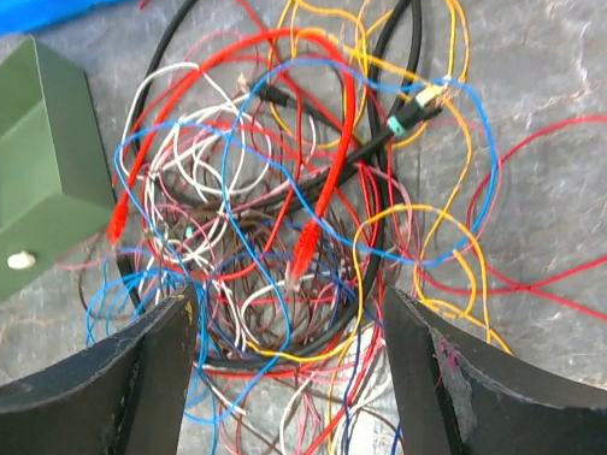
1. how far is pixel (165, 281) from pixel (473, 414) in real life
The estimated distance from pixel (165, 281) to pixel (473, 414) is 31.8cm.
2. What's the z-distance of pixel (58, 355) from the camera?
Measured from the camera, pixel (58, 355) is 41.3cm away.
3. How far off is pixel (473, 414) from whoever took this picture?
The distance between the lens and pixel (473, 414) is 7.5cm.
